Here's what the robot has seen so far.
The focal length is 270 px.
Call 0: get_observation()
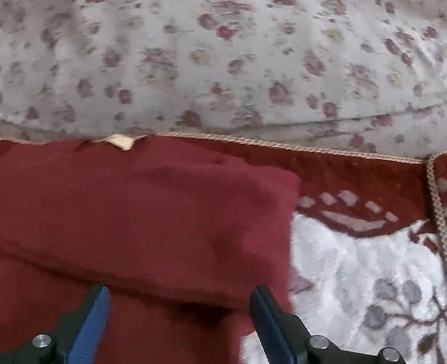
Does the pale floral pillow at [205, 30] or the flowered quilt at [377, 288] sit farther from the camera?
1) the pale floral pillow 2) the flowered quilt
1
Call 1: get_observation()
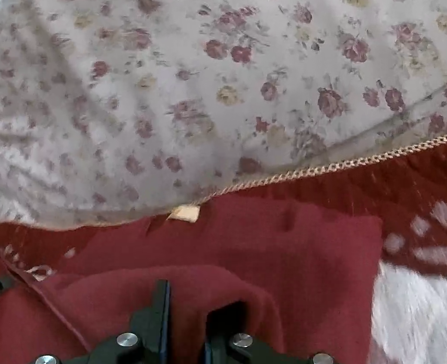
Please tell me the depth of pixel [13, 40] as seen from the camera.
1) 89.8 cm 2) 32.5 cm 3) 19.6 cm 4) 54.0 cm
2
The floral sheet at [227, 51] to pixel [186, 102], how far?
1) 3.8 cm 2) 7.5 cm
2
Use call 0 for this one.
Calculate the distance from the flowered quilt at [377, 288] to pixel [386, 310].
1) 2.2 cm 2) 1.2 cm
1
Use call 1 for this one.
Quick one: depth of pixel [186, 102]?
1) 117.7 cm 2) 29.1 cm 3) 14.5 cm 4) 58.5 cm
2
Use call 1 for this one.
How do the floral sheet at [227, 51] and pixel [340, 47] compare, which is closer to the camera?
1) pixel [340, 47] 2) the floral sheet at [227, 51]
1
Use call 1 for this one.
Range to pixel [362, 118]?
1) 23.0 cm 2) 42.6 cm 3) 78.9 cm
1
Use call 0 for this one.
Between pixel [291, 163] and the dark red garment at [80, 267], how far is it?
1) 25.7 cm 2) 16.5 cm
1
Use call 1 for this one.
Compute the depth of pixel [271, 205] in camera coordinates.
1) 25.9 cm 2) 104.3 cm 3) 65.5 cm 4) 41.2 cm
1
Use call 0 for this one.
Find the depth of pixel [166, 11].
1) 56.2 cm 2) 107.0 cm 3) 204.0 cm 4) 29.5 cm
4
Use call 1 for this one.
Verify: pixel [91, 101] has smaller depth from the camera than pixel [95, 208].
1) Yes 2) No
1
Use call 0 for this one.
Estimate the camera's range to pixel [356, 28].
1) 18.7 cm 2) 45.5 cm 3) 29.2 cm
3
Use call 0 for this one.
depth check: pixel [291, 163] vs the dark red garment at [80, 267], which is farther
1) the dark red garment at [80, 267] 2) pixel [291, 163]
2
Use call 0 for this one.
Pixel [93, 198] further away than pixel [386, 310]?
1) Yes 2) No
1
